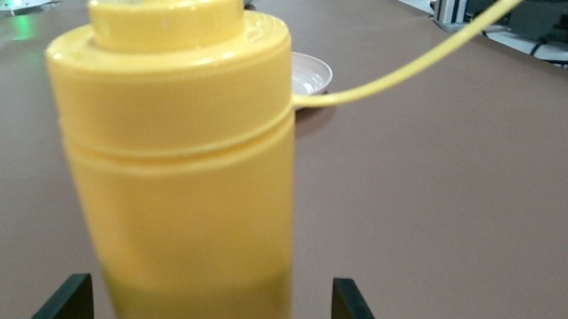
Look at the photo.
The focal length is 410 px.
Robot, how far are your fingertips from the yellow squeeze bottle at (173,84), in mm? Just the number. 111
